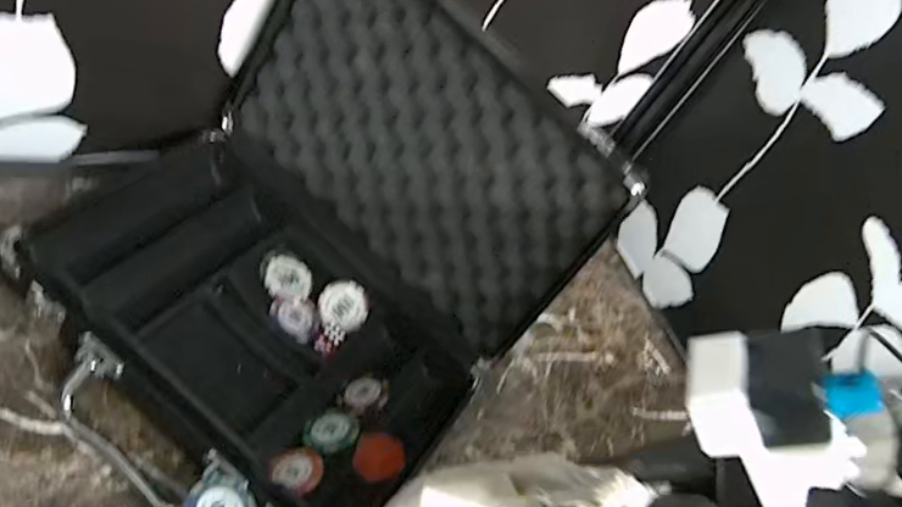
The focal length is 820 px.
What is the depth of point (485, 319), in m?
0.671
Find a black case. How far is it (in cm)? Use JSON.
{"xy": [393, 156], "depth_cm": 64.5}
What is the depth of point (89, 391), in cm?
52.7
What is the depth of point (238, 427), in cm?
55.6
